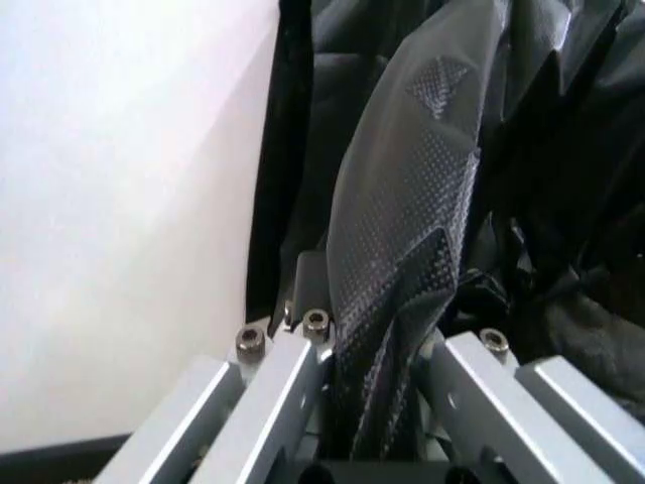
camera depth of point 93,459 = 40.3 centimeters
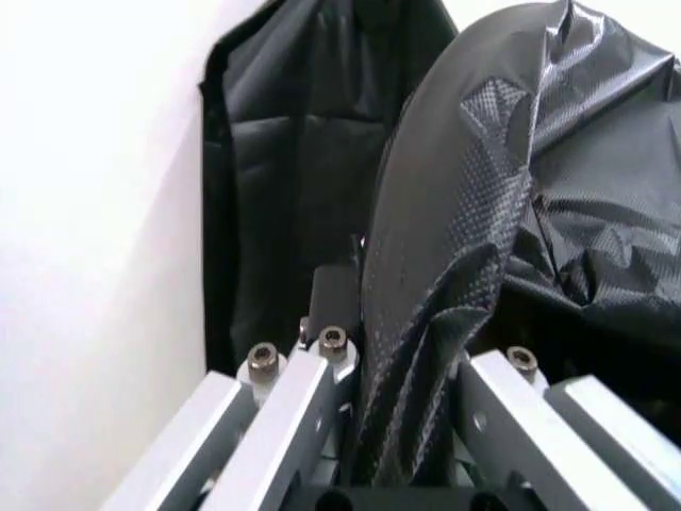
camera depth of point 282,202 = 28.0 centimeters
